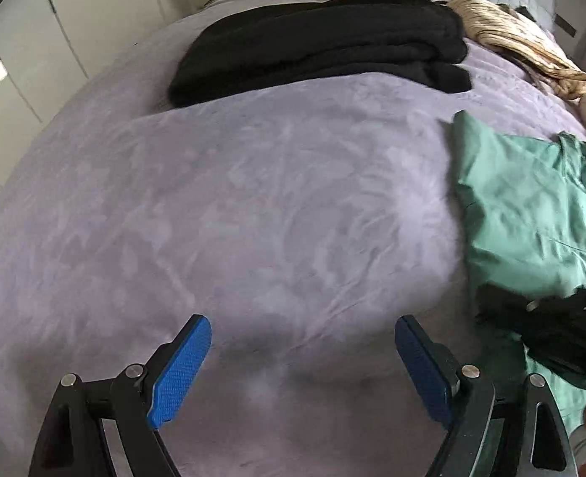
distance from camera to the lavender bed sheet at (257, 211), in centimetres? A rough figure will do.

19

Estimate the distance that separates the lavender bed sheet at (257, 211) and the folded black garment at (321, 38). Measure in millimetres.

234

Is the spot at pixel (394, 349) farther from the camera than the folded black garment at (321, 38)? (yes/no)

no

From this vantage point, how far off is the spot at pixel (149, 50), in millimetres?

387

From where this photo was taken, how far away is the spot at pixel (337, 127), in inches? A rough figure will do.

9

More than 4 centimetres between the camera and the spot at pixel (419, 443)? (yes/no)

yes

